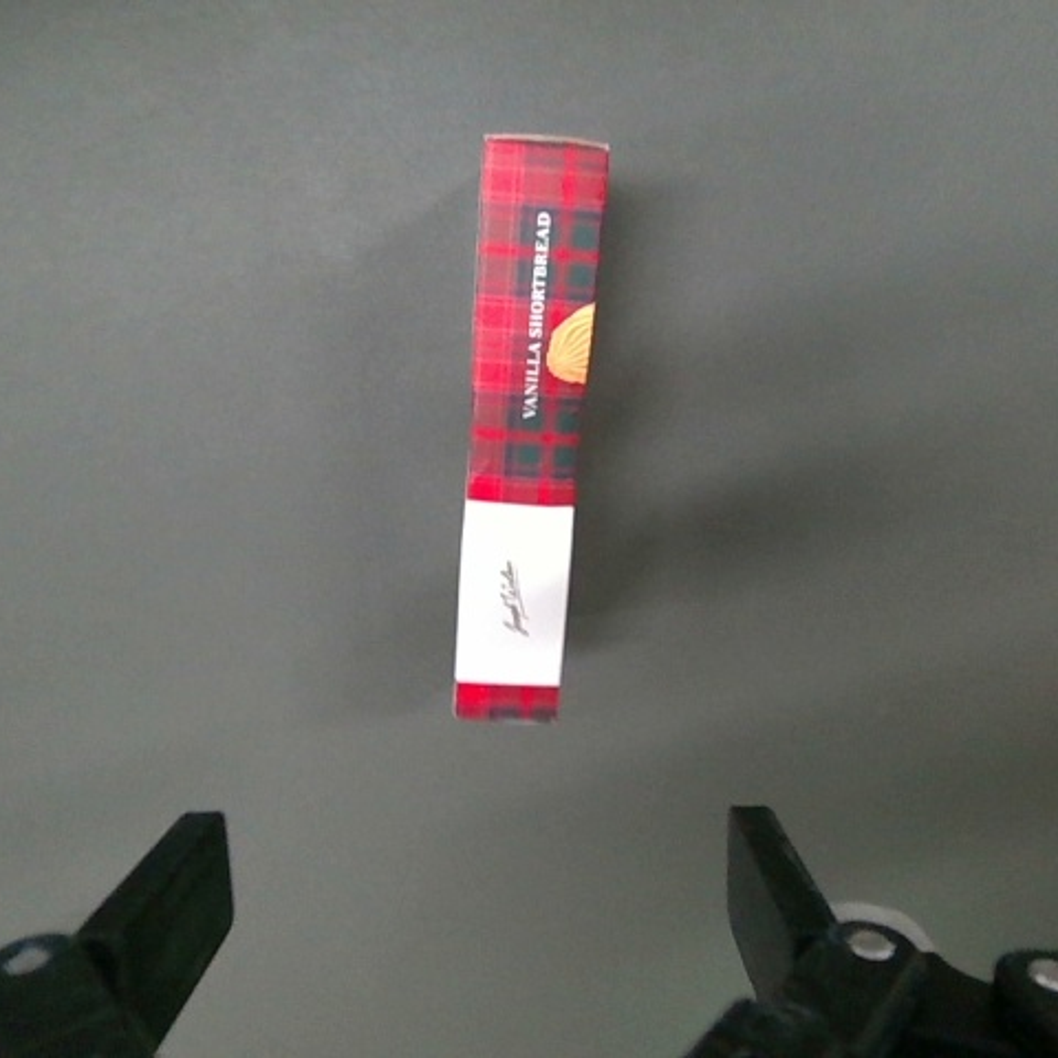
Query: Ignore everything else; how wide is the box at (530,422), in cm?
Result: approximately 3.9 cm
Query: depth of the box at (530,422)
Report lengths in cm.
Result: approximately 30.0 cm
